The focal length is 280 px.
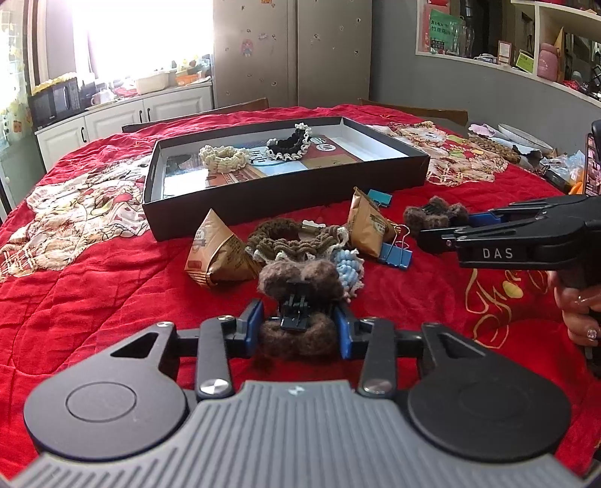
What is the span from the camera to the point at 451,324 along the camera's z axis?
0.158 m

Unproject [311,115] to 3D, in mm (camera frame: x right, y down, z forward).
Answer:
(34, -298, 628)

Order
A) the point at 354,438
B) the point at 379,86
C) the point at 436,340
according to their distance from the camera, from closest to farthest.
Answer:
the point at 354,438 → the point at 436,340 → the point at 379,86

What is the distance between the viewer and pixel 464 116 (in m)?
0.878

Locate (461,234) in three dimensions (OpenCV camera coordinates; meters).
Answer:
(0.114, -0.003, 0.171)

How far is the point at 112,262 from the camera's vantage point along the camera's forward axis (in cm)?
20.8

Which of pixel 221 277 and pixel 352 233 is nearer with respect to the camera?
pixel 221 277

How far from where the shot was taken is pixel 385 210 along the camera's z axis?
0.274 meters

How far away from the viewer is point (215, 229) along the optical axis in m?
0.183

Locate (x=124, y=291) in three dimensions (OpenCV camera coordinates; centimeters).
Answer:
(-13.4, 4.0, 18.3)

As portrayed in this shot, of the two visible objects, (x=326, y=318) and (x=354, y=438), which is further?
(x=326, y=318)

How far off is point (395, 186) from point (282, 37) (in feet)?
4.437

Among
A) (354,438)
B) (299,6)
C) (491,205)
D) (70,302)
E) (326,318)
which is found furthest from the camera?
(299,6)

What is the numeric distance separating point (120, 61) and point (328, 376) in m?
2.471

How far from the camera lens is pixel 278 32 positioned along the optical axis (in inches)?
46.28

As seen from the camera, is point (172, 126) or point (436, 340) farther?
point (172, 126)

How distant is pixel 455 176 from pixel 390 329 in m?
0.344

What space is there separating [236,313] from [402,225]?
0.169 metres

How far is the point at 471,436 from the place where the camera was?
0.037 meters

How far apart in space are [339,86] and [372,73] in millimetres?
284

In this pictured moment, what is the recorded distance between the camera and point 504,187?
0.341 meters

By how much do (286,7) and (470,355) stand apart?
1618 millimetres

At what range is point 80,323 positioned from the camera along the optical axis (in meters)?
0.153
